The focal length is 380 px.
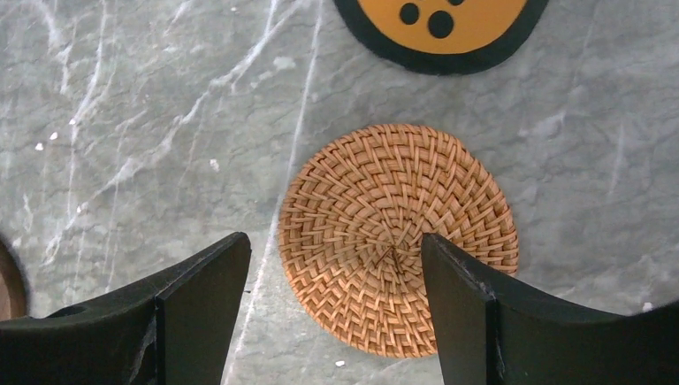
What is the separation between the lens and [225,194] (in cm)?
17.4

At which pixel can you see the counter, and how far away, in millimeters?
(127,89), 174 millimeters

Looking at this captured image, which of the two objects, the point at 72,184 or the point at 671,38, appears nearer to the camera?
the point at 671,38

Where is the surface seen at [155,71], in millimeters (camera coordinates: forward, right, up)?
(170, -81, 53)

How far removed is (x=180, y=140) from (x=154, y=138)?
0.013 meters

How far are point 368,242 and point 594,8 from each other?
0.119 m

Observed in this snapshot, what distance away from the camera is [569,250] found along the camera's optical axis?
0.148 meters

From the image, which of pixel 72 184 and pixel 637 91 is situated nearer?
pixel 637 91

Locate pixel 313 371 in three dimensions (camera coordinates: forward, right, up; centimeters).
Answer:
(18.3, -1.2, -8.5)

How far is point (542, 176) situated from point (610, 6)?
0.206ft

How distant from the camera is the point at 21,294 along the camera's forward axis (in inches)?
8.20

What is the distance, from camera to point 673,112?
132 millimetres

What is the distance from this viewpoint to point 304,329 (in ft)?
0.588

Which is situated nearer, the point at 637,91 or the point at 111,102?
the point at 637,91

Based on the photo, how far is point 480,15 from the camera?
0.452 feet

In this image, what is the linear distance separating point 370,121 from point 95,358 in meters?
0.120

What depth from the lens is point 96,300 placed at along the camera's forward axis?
0.086 metres

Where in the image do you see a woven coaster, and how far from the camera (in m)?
[399, 234], 0.155 m

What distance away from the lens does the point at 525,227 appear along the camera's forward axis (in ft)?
0.492
